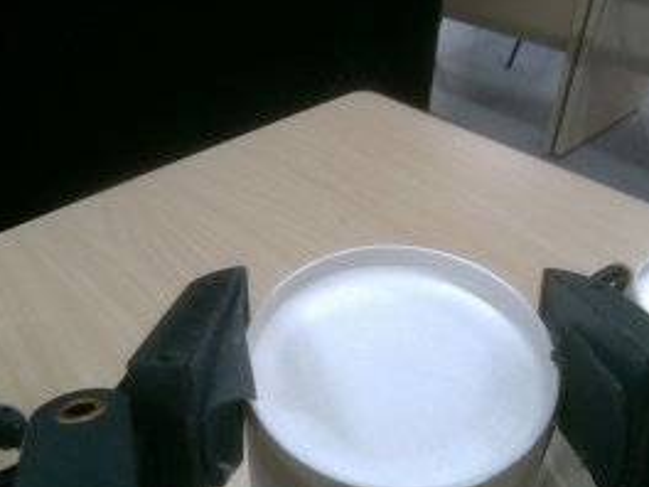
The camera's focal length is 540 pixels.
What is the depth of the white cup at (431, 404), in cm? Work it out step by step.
Real size: about 4.6 cm
Edge pixels: (251, 404), (554, 404)
Apparent size = 554 - 251 = 303 px
Distance = focal length * real size / apparent size = 540 * 4.6 / 303 = 8.2 cm
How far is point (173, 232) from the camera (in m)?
0.439
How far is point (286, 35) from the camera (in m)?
1.161
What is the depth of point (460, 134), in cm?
56.3
